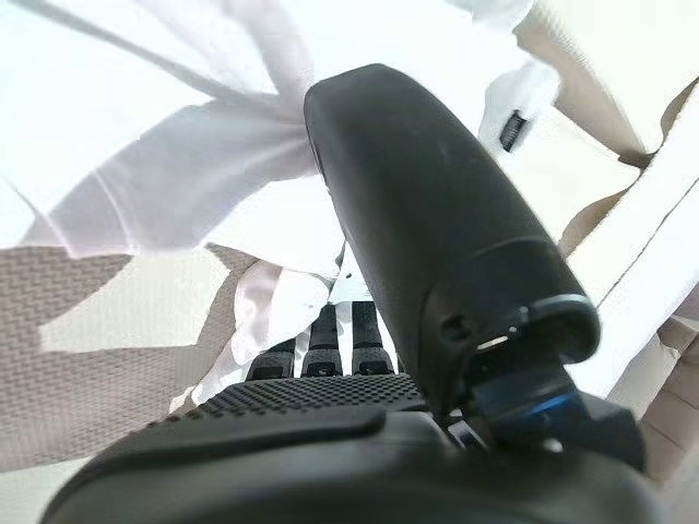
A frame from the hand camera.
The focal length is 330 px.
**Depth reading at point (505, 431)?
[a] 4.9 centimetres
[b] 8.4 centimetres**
a

